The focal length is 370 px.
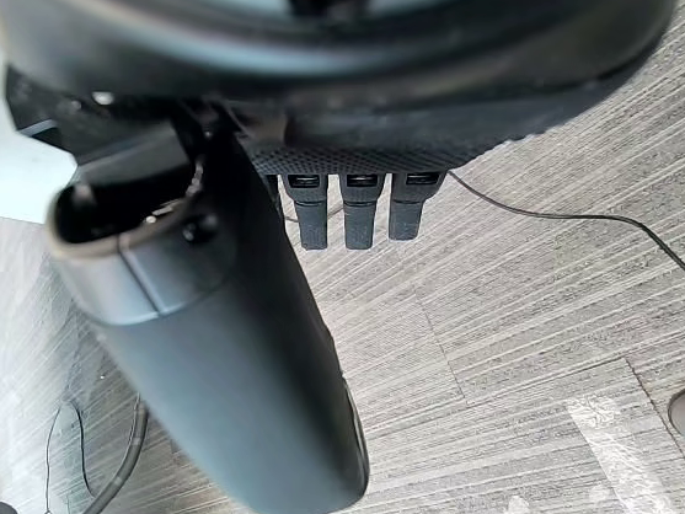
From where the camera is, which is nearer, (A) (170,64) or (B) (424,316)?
(A) (170,64)

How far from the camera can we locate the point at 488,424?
0.608 metres

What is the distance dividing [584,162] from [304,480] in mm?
645

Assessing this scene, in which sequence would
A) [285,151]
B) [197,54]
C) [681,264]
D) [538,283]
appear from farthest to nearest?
[538,283], [681,264], [285,151], [197,54]

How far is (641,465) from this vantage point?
19.30 inches

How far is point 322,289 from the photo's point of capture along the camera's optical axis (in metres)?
0.848

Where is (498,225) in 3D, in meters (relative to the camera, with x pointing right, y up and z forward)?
(0.258, 0.052, 0.633)

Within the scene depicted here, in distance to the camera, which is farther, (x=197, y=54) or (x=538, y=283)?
(x=538, y=283)

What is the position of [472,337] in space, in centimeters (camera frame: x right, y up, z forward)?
(22.1, -13.8, 63.7)

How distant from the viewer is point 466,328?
0.644 meters

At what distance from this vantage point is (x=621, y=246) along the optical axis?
1.749 ft

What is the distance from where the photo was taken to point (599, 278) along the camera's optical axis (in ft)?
1.787

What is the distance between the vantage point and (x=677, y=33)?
52.0 cm

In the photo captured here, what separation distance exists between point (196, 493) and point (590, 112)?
128.2 centimetres

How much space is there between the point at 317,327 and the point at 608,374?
61.0 cm

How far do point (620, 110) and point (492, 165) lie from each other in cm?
18.0

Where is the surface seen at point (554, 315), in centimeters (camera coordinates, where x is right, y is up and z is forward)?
(31.9, -8.9, 57.2)

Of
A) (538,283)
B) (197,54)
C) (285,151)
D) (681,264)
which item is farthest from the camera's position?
(538,283)

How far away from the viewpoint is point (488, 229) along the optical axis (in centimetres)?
64.1

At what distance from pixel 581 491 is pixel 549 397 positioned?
5.18 inches

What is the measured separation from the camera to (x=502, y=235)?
0.627 meters

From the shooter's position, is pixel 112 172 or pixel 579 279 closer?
pixel 112 172

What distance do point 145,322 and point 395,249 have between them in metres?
0.708
